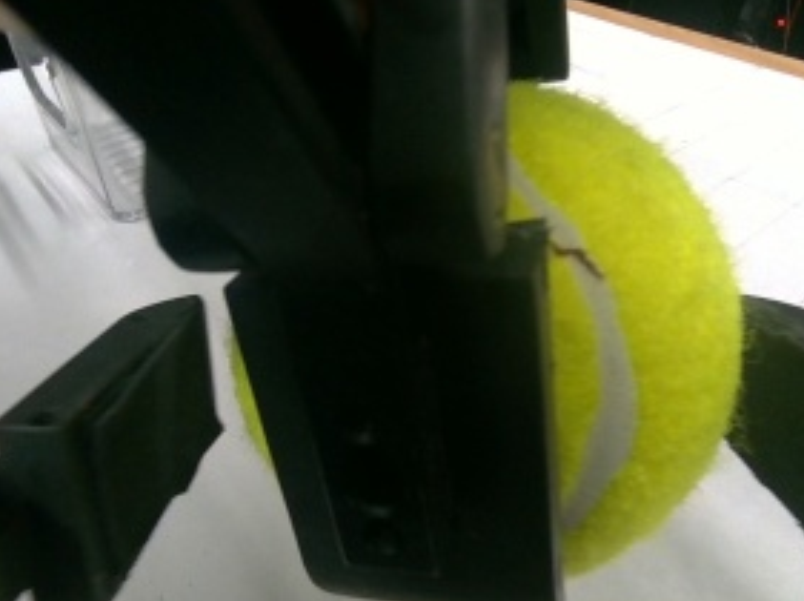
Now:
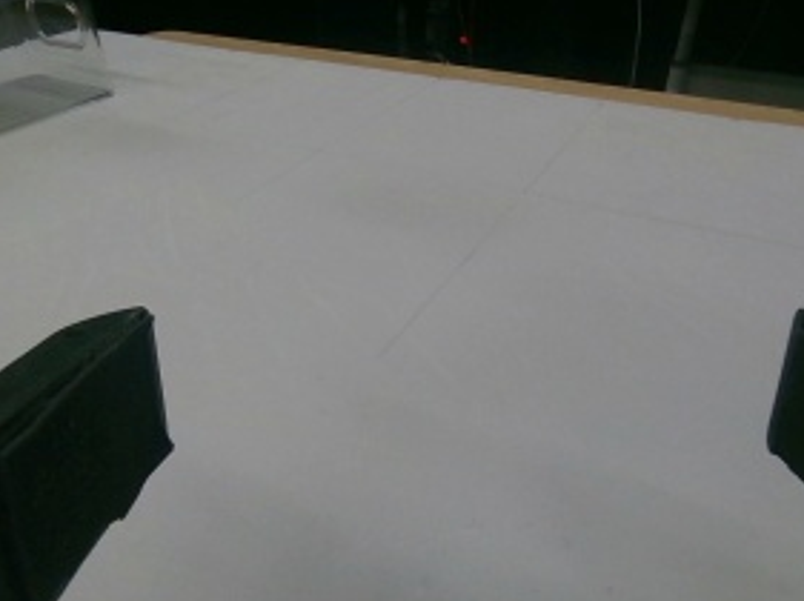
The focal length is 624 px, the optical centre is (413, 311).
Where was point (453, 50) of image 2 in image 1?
[765, 33]
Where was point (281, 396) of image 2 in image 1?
out of view
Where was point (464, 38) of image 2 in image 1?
[784, 21]
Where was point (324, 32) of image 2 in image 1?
out of view
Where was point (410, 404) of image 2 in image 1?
out of view
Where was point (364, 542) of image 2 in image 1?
out of view
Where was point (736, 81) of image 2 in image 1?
out of view
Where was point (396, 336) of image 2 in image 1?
out of view
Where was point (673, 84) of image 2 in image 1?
out of view
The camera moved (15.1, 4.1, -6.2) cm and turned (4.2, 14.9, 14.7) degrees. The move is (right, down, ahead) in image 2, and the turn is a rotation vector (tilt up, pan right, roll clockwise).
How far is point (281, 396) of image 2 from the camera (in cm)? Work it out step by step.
Match in image 1: out of view, so can't triangulate
Depth by eye: about 19.0 cm
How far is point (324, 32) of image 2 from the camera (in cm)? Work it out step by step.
Match in image 1: out of view, so can't triangulate
Depth by eye: about 143.9 cm
